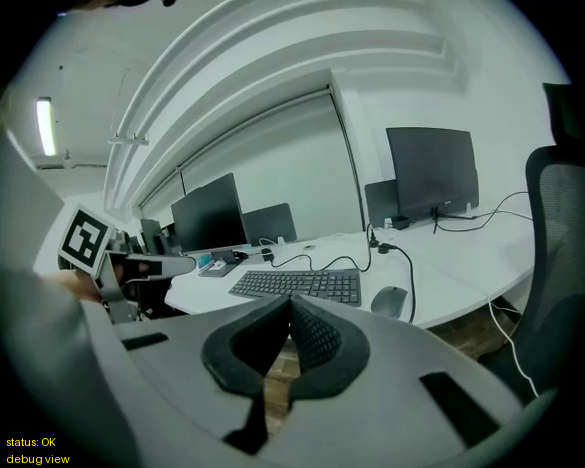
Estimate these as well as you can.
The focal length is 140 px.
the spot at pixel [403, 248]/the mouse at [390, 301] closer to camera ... The mouse at [390, 301].
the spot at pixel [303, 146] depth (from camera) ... 910 mm.
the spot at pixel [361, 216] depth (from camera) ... 923 mm.
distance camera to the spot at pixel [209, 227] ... 607 mm.
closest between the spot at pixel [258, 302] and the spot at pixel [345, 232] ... The spot at pixel [258, 302].
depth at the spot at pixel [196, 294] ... 471 mm.
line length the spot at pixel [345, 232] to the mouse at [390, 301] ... 788 mm.
